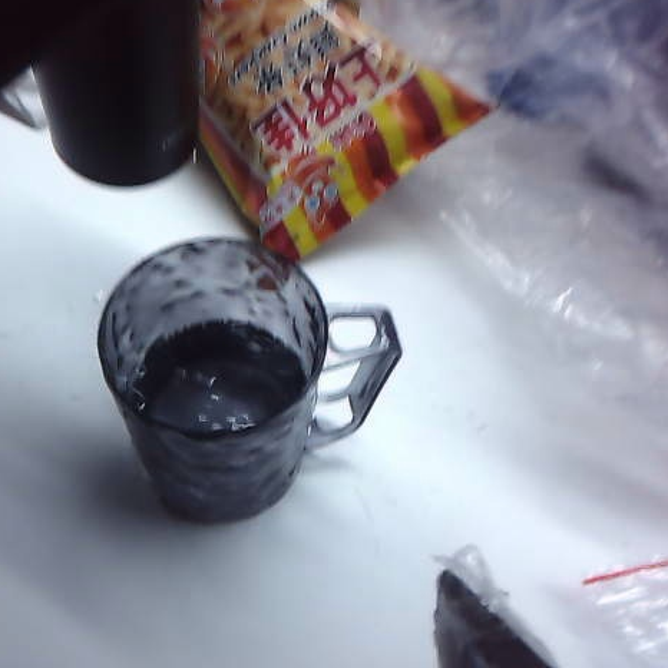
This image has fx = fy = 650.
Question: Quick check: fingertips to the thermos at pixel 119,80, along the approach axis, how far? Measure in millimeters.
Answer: 165 millimetres

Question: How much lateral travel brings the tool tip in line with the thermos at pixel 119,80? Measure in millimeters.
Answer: Left: 36 millimetres

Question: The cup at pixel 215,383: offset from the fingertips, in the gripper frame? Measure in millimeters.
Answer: Left: 8 millimetres, down: 98 millimetres and forward: 177 millimetres

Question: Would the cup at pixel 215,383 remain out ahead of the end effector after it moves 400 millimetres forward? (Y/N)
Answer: N

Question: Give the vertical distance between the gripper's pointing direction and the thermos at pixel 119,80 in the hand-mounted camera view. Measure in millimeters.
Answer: Up: 36 millimetres

